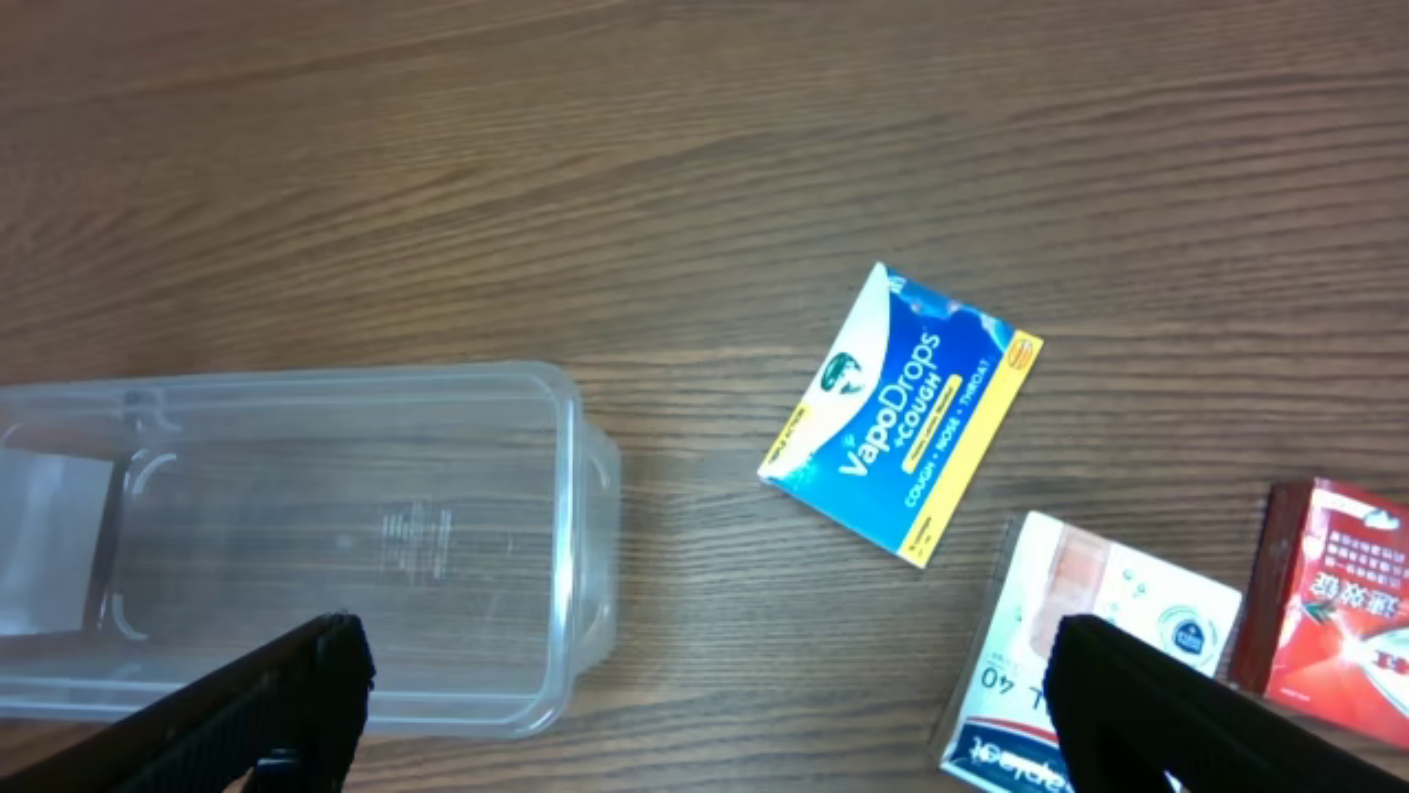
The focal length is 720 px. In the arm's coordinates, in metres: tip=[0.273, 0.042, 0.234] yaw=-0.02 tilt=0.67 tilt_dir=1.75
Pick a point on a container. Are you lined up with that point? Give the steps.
Container: at (232, 505)
Spot straight below the gripper: (784, 586)
Gap right in the image ~ -0.303 m
Gap up in the image ~ 0.039 m
Image right, in the arm's axes = (cos(yaw), sin(yaw)) = (cos(-0.02), sin(-0.02)) = (1.000, -0.020)
Image up, in the arm's axes = (-sin(yaw), cos(yaw)) = (0.020, 1.000)
Move = gap right * image right + gap up * image up = -0.303 * (1.000, -0.020) + 0.039 * (0.020, 1.000) = (-0.302, 0.045) m
Target = tip + move = (0.273, 0.042) + (-0.302, 0.045) = (-0.029, 0.087) m
Length of the move = sqrt((-0.302)**2 + 0.045**2) = 0.305 m
Lined up (within 0.02 m)? 0.305 >= 0.02, so no
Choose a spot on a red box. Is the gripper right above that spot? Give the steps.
Red box: at (1324, 639)
Spot straight below the gripper: (784, 586)
Gap right in the image ~ 0.202 m
Gap up in the image ~ -0.017 m
Image right, in the arm's axes = (cos(yaw), sin(yaw)) = (cos(-0.02), sin(-0.02)) = (1.000, -0.020)
Image up, in the arm's axes = (-sin(yaw), cos(yaw)) = (0.020, 1.000)
Move = gap right * image right + gap up * image up = 0.202 * (1.000, -0.020) + (-0.017) * (0.020, 1.000) = (0.202, -0.021) m
Target = tip + move = (0.273, 0.042) + (0.202, -0.021) = (0.475, 0.021) m
Length of the move = sqrt(0.202**2 + (-0.021)**2) = 0.203 m
Lined up (within 0.02 m)? 0.203 >= 0.02, so no
